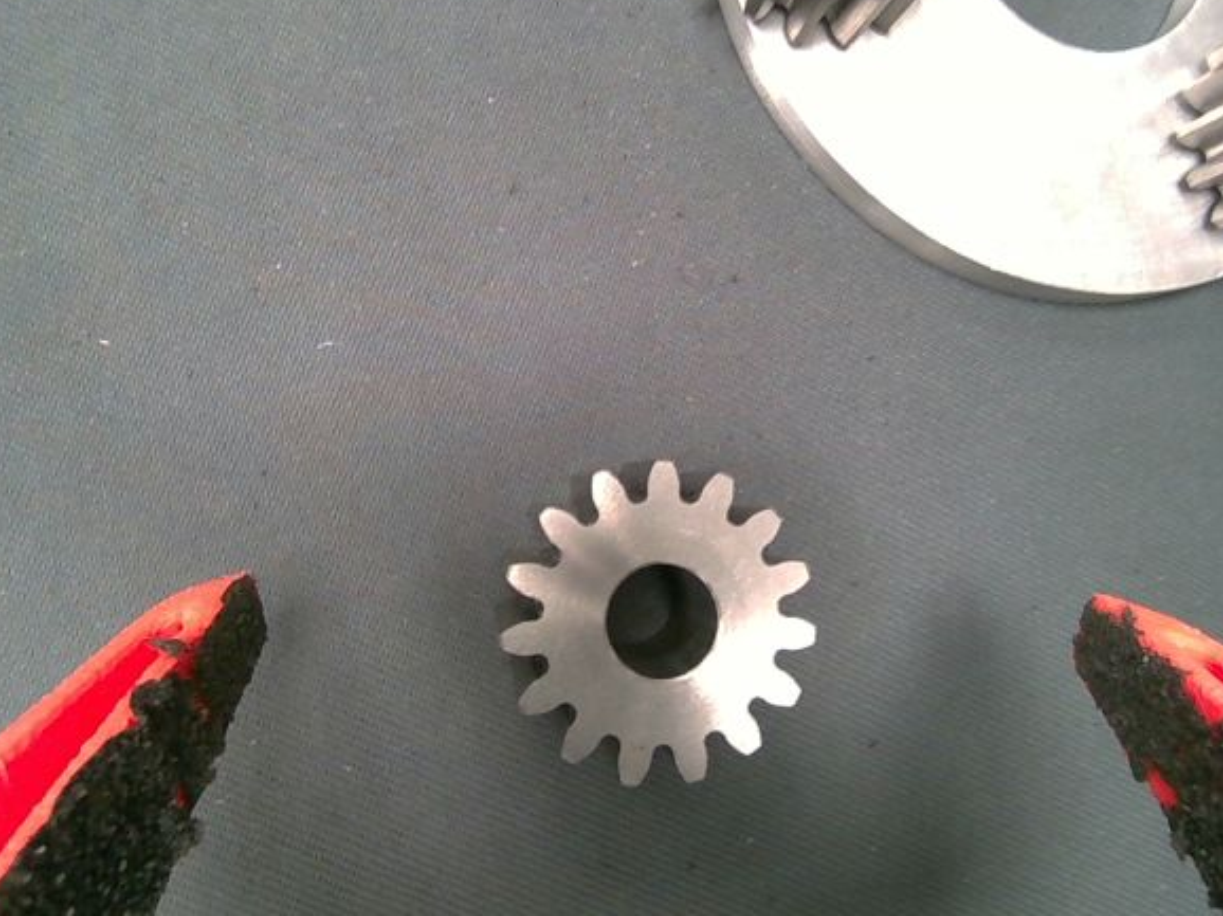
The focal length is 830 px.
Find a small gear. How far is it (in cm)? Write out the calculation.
Pixel: (676, 684)
Edge pixels: (501, 640), (779, 610)
Size in pixels = √((779 − 501)² + (640 − 610)²) = 280 px
Real size ≈ 3.8 cm
Depth = focal length × real size / size in pixels = 830 × 3.8 / 280 = 11.3 cm
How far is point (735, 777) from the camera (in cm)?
13.3
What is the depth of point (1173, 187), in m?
0.15
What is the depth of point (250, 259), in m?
0.13
